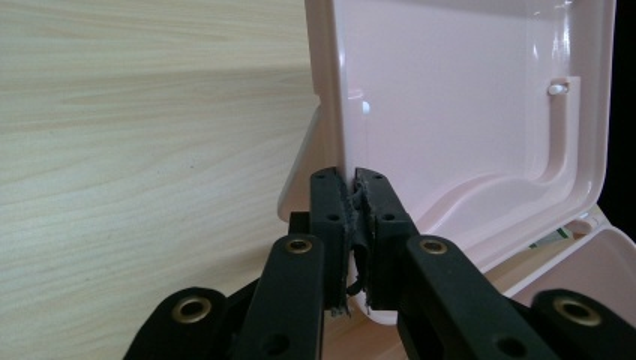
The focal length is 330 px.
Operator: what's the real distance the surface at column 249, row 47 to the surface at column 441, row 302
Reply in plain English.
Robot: Estimated: 32 cm.
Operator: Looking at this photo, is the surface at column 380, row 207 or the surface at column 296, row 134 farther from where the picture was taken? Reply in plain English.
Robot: Looks like the surface at column 296, row 134.
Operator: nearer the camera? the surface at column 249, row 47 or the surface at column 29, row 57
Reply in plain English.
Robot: The closer one is the surface at column 29, row 57.
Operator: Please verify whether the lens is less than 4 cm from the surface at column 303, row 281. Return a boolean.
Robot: false
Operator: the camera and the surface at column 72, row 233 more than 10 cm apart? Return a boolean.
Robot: true
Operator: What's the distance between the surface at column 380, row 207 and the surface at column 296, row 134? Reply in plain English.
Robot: The distance is about 22 cm.
